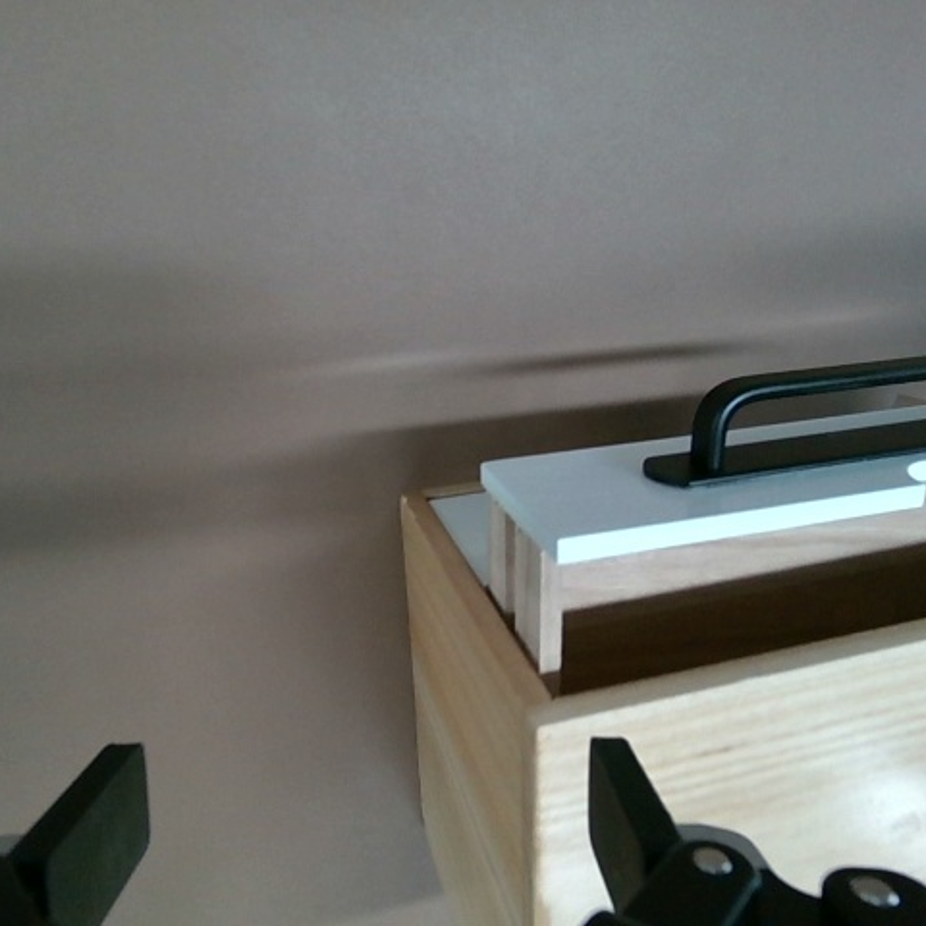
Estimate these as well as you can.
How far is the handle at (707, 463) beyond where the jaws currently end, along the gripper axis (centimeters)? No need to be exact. 12 centimeters.
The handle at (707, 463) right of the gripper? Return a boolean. True
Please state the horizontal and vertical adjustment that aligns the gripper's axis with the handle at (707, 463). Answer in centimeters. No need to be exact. 12 centimeters to the right and 5 centimeters up.
